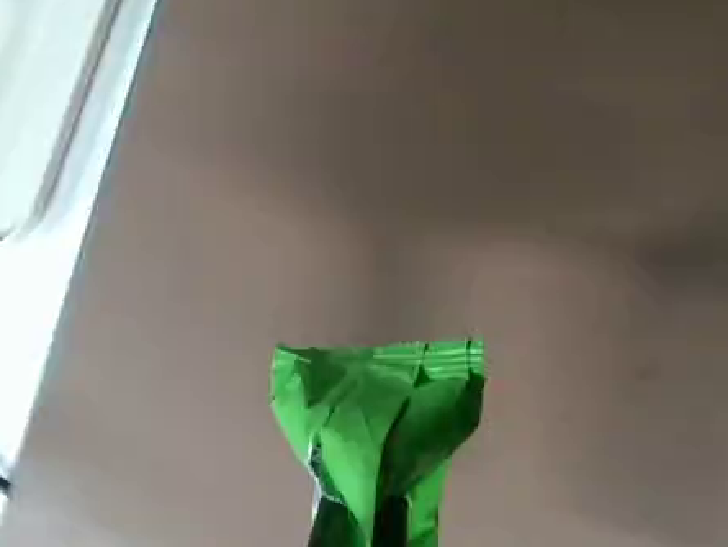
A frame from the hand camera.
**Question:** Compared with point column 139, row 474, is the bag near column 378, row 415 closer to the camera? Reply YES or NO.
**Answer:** YES

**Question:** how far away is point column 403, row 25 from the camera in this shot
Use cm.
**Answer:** Depth: 28.4 cm.

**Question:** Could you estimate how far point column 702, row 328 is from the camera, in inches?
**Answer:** Looks like 9.0 in.

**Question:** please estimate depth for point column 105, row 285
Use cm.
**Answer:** 30.9 cm or so.

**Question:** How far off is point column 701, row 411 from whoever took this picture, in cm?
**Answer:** Approximately 22.5 cm.

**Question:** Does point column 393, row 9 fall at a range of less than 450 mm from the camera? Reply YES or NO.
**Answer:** YES

